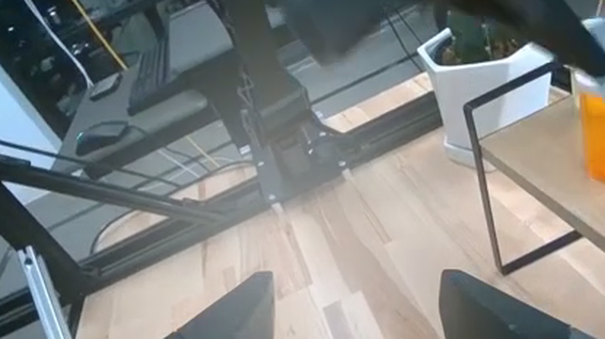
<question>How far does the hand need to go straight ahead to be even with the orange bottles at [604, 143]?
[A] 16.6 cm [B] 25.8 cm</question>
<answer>[A] 16.6 cm</answer>
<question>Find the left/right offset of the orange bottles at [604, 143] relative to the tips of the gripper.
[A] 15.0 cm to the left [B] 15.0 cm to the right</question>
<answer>[B] 15.0 cm to the right</answer>
